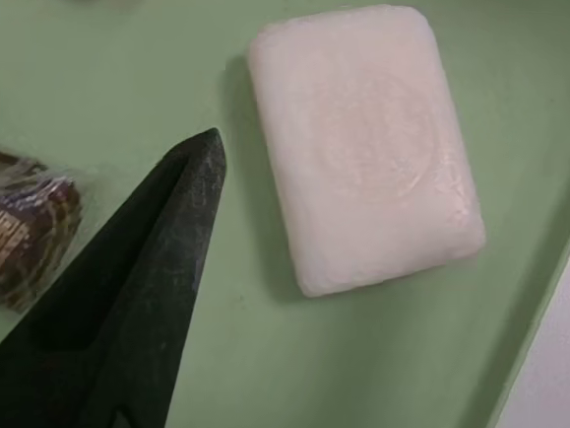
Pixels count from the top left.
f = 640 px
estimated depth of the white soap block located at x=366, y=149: 18.7 cm.
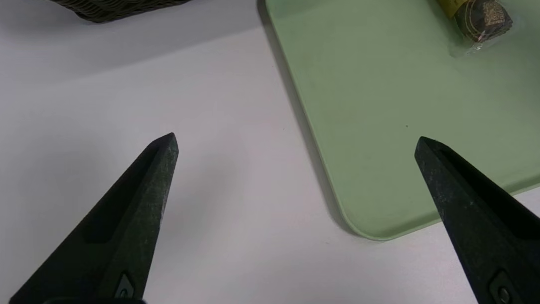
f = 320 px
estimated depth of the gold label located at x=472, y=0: 28.7 cm.
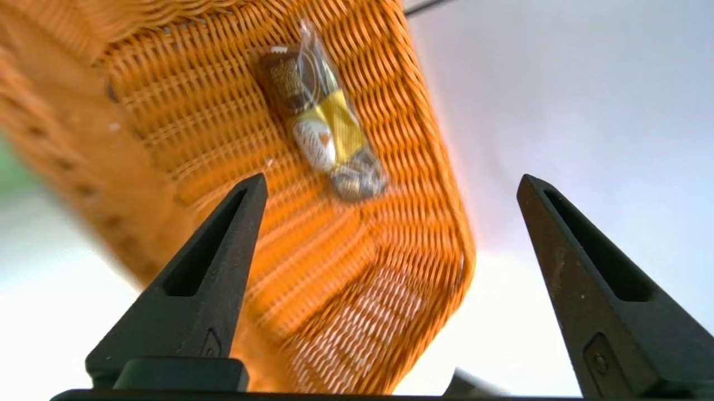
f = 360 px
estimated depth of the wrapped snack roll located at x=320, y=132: 24.0 cm.
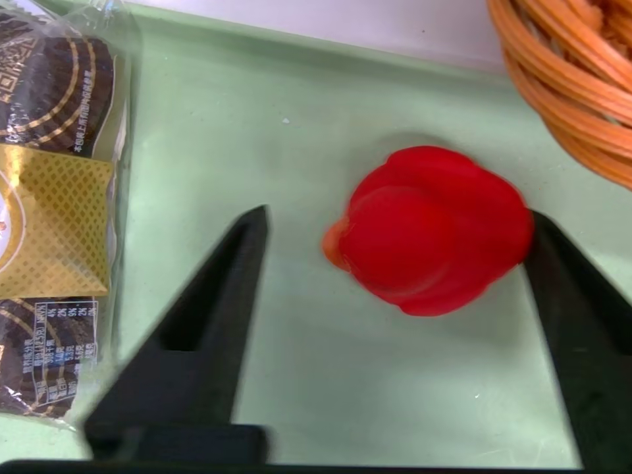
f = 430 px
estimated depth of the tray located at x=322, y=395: 14.1 cm.
